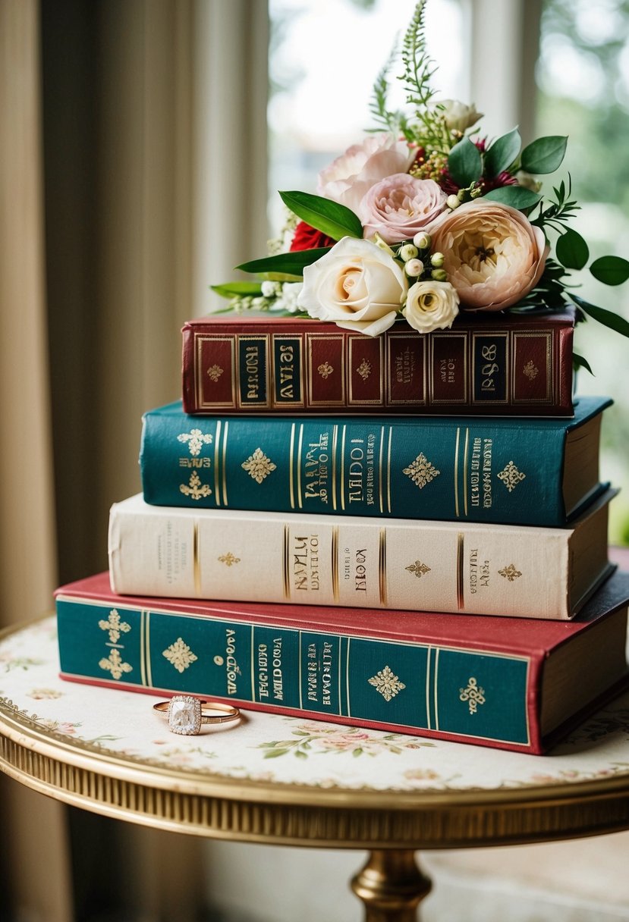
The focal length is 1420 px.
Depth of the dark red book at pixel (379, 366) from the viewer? around 70.2cm
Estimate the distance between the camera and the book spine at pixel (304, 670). around 68.9cm
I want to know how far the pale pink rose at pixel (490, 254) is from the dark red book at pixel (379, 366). around 7.7cm
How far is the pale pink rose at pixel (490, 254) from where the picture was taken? around 69.2cm
